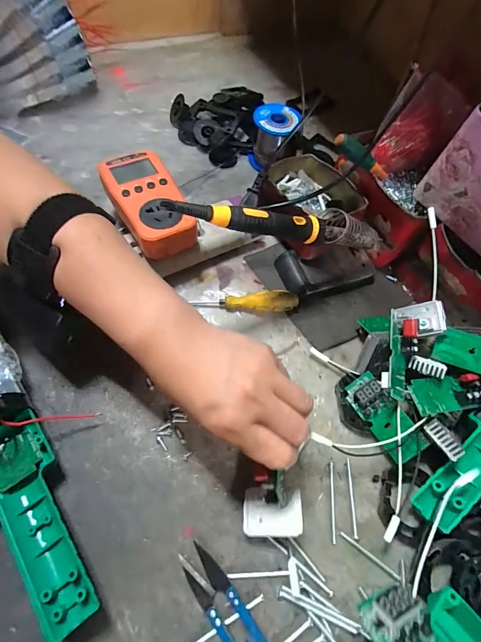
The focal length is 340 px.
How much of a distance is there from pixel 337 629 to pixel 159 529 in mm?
152

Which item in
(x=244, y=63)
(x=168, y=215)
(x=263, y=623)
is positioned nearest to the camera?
(x=263, y=623)

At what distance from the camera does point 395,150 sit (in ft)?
1.189

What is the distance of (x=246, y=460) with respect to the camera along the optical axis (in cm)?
29.9

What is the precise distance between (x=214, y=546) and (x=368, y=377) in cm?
19.7

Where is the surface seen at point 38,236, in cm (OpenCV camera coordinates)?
(-13.8, -5.8, 23.0)

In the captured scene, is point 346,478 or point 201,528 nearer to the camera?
point 201,528

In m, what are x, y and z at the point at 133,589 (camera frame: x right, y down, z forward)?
(-0.080, 0.200, 0.250)

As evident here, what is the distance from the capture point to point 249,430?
208 millimetres

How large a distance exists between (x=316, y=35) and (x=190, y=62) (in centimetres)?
31.1

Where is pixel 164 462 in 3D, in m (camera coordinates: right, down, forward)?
(-0.066, 0.122, 0.290)

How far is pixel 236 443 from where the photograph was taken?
20.9 centimetres

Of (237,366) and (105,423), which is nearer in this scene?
(237,366)

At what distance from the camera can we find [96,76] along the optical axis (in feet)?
1.625

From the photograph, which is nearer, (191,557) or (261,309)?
(191,557)

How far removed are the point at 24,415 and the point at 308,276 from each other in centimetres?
30.2

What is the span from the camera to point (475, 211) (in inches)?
11.96

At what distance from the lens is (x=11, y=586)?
0.805 feet

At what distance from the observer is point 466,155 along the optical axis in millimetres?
289

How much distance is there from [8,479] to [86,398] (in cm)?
8.1

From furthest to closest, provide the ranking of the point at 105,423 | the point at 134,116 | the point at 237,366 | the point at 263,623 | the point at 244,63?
1. the point at 244,63
2. the point at 134,116
3. the point at 105,423
4. the point at 263,623
5. the point at 237,366

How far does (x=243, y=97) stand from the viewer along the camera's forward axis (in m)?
0.515

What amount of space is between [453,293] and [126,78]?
56.9 centimetres
